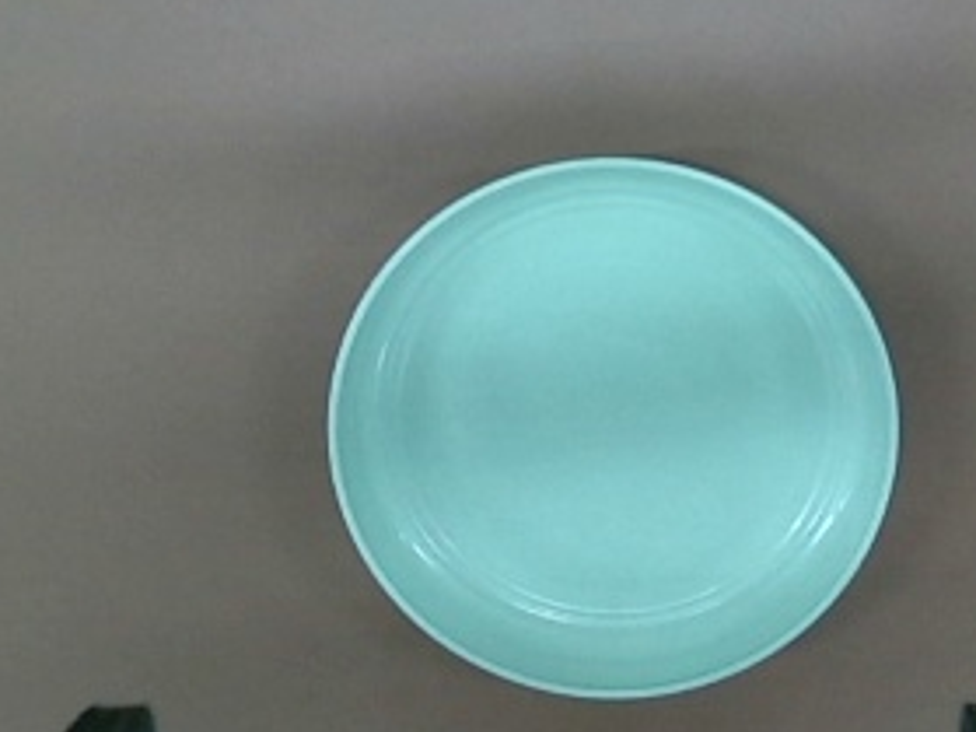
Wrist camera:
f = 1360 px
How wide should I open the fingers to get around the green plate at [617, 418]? 8 in
